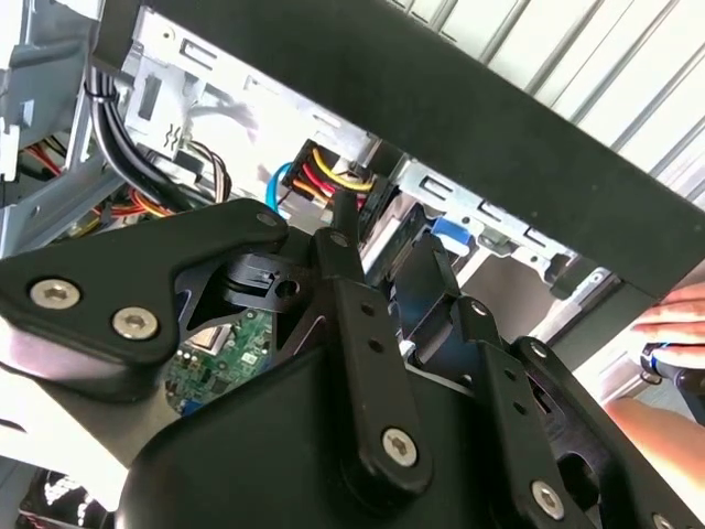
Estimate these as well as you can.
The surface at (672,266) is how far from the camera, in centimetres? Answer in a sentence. Measured from the camera, the surface at (672,266) is 16.5 centimetres away.
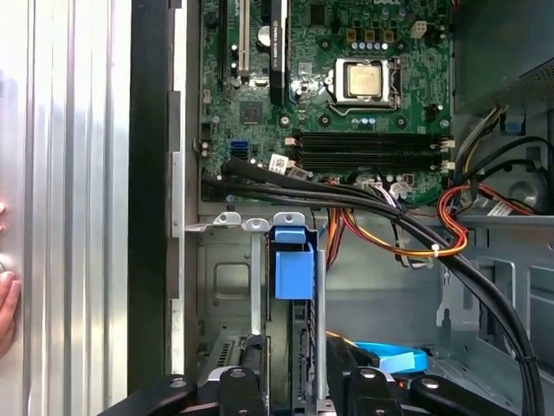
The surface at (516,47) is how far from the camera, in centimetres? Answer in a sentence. Measured from the camera, the surface at (516,47) is 25.8 centimetres away.
